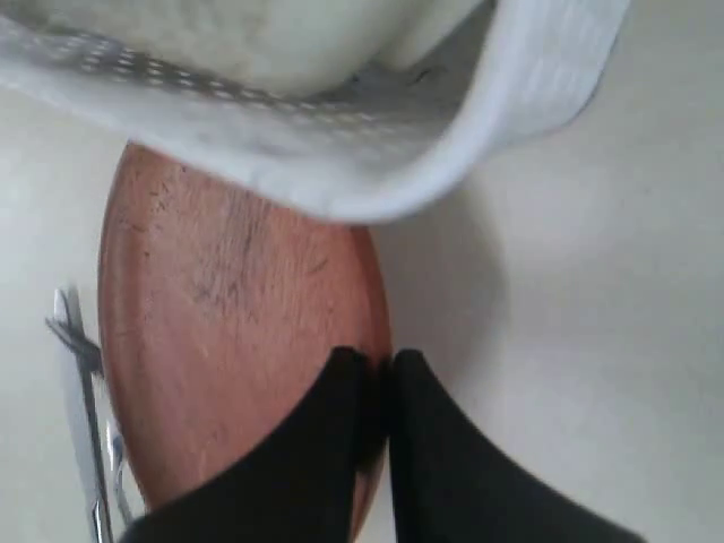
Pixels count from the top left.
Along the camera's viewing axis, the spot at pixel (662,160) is 12.7 cm out.
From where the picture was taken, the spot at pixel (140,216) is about 19.5 cm away.
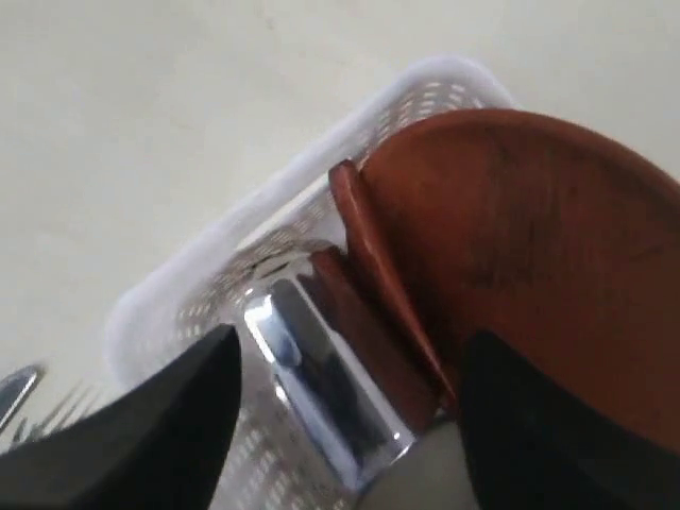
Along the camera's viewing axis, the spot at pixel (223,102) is 25.6 cm out.
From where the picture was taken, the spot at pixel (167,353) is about 25.2 cm away.
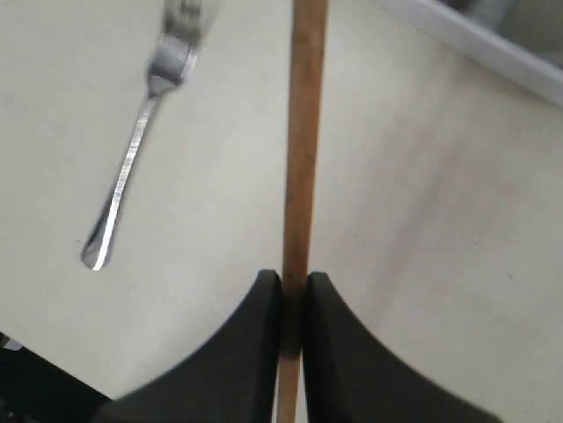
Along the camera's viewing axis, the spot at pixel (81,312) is 32.5 cm out.
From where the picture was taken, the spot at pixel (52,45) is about 29.0 cm away.
